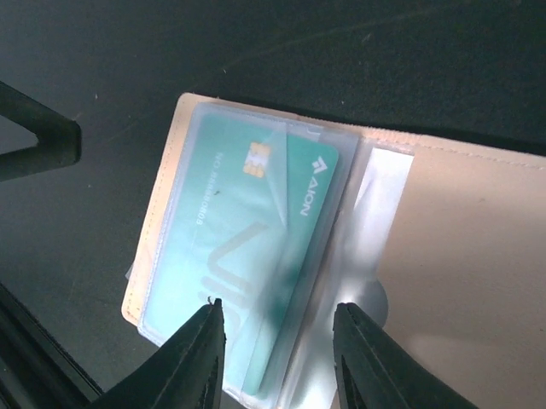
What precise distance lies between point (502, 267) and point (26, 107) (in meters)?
0.158

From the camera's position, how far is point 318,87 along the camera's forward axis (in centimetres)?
11.6

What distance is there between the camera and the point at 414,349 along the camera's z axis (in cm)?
8.8

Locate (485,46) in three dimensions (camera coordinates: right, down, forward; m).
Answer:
(0.060, -0.044, 0.092)

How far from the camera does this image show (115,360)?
0.523 feet

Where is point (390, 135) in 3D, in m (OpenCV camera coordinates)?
(0.035, -0.020, 0.097)

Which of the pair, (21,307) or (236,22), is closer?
(236,22)

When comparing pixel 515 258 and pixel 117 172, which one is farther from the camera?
pixel 117 172

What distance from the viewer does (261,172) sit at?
0.362 feet

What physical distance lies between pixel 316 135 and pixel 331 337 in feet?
0.202

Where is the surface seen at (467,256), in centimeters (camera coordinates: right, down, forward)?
(5.0, 1.3, 8.3)

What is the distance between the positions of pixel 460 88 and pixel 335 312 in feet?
0.243

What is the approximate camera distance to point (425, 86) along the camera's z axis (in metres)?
0.099

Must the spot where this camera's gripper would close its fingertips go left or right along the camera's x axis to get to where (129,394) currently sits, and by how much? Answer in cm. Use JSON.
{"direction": "left", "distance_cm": 2.5}

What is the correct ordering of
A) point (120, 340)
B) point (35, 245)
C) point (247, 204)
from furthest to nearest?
1. point (35, 245)
2. point (120, 340)
3. point (247, 204)

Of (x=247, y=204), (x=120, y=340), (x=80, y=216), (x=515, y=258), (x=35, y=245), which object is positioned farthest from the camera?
(x=35, y=245)

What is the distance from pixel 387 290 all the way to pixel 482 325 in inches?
0.91

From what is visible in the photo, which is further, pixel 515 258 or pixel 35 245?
pixel 35 245

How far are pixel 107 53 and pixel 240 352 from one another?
0.168 m

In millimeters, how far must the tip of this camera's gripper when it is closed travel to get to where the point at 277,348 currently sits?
17

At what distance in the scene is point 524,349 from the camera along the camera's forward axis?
0.248 ft

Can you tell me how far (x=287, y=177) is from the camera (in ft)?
0.347

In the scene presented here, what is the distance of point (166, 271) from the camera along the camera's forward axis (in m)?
0.133

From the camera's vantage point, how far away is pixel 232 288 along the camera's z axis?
4.52 inches

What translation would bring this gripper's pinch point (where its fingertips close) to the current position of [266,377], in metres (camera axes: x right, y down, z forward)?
(-0.004, 0.023, 0.013)

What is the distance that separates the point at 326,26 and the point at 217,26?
51mm

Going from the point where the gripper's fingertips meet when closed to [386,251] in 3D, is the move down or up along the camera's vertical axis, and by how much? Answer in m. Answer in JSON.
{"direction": "up", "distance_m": 0.020}
